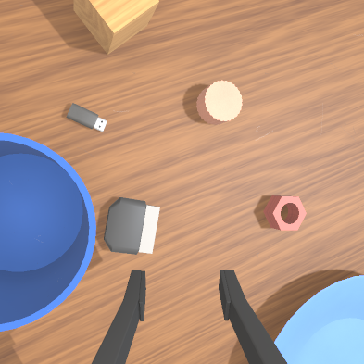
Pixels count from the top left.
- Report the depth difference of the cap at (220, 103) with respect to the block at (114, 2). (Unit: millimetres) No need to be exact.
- 44 millimeters
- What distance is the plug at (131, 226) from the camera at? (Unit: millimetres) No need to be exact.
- 228 millimeters
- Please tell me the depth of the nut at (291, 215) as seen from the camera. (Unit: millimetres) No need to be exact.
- 273 millimeters
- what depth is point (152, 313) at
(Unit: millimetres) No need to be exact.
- 244 millimeters
